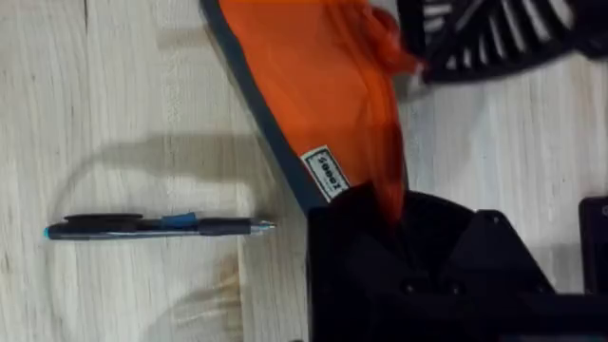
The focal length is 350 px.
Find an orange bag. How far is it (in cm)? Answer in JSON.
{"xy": [315, 55], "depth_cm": 18.2}
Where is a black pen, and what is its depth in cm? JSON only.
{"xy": [91, 226], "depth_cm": 22.4}
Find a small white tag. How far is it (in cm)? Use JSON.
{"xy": [324, 169], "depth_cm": 20.2}
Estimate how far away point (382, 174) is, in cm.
17.4
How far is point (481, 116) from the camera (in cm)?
28.2
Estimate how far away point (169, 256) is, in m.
0.239
